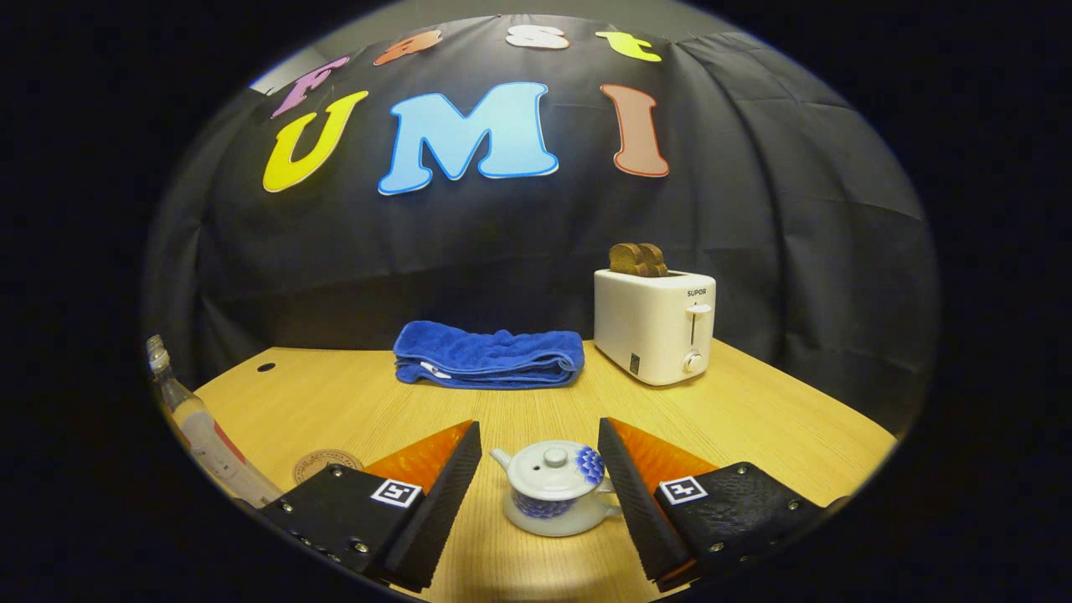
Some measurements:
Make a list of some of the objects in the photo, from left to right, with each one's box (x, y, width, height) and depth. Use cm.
1. colorful letter cutout: [378, 82, 180, 113]; 41.3 cm
2. blue towel: [394, 321, 190, 68]; 42.9 cm
3. blue and white teapot: [490, 441, 131, 96]; 10.8 cm
4. white toaster: [594, 269, 122, 116]; 31.5 cm
5. colorful letter cutout: [600, 85, 69, 93]; 48.5 cm
6. bread slice: [609, 243, 45, 34]; 40.5 cm
7. bread slice: [638, 243, 30, 34]; 38.4 cm

